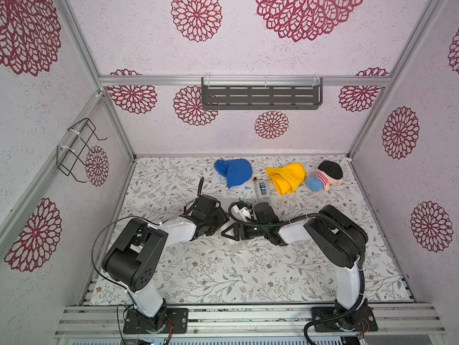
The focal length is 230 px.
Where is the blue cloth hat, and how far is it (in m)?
(236, 171), 1.126 m
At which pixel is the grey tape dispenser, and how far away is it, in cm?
(263, 186), 104.5 cm
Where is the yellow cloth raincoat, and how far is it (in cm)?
(286, 178), 104.0 cm
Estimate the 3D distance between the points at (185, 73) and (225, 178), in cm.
49.0
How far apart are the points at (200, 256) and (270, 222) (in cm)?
30.9
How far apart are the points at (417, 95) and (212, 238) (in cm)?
93.7
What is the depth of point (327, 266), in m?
0.870
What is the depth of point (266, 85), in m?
0.950
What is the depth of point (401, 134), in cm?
92.9
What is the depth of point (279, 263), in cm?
88.0
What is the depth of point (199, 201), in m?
0.768
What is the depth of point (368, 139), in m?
1.150
